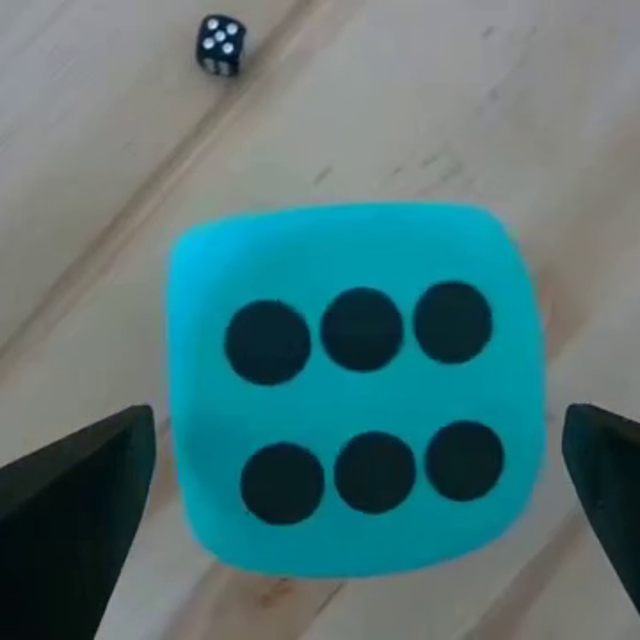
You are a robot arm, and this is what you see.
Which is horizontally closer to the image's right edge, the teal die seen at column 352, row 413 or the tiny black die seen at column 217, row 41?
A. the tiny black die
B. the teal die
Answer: B
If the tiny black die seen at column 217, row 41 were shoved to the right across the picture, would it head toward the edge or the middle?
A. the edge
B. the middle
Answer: B
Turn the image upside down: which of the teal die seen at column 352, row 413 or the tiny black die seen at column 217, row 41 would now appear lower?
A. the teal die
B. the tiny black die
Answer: B
